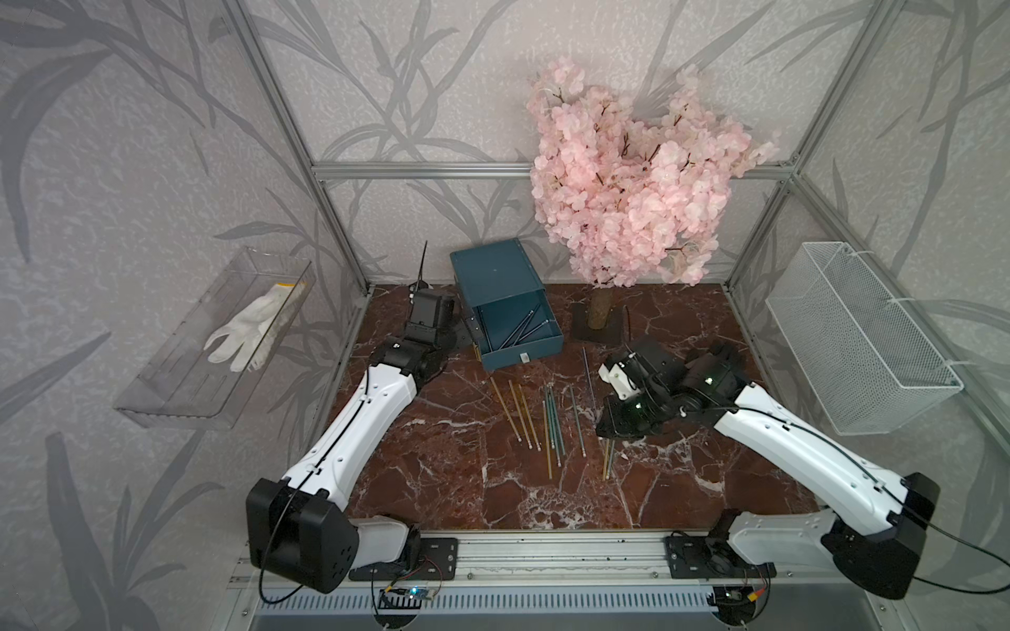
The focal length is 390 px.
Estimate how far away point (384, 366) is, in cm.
53.4
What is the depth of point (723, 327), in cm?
113.6
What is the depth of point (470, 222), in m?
1.110
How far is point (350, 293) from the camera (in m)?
1.212
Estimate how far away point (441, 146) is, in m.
0.935
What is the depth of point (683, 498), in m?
0.827
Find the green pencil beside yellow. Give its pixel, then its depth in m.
(610, 468), 0.863 m
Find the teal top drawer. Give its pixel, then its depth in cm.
(523, 329), 91.3 cm
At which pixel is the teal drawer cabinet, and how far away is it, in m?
(514, 316), 0.932 m
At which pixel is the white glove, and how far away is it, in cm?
(252, 335), 68.5 cm
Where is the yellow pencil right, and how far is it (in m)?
(608, 444), 0.899 m
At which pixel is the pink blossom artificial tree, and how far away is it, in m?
(626, 199), 0.635 m
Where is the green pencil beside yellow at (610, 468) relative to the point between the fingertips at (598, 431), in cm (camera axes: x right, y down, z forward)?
5.3, 12.8, 15.4
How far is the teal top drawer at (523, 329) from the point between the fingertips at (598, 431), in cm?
30.7
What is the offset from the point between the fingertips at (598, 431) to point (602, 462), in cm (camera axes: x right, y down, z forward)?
3.8, 11.7, 16.3
